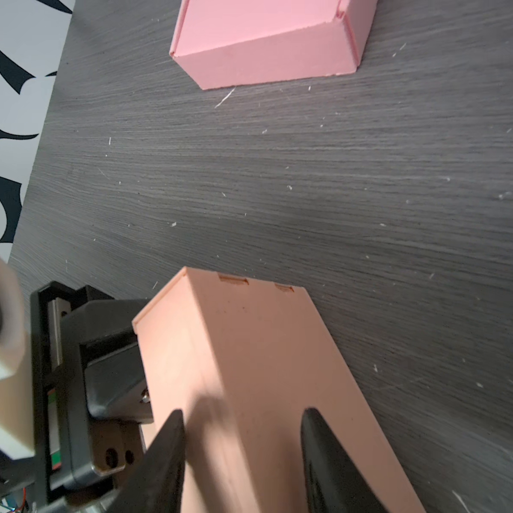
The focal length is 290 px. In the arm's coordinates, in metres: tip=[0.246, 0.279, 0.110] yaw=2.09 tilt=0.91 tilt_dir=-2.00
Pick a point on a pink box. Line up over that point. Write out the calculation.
Pink box: at (239, 41)
Where the gripper would land: (242, 423)
Offset right in the picture ≈ -0.037 m
Offset up in the picture ≈ 0.212 m
Picture right, in the arm's axes = (cos(yaw), sin(yaw)) = (cos(2.09), sin(2.09)) = (-0.496, 0.868)
Picture up, in the arm's axes = (-sin(yaw), cos(yaw)) = (-0.868, -0.496)
Move = offset right × picture right + offset up × picture up = -0.037 × (-0.496, 0.868) + 0.212 × (-0.868, -0.496) = (-0.166, -0.137) m
Target = tip + move = (0.246, 0.279) + (-0.166, -0.137) = (0.080, 0.142) m
Distance to move = √((-0.166)² + (-0.137)²) = 0.215 m
Lined up to begin with (within 0.02 m)? 0.215 ≥ 0.02, so no
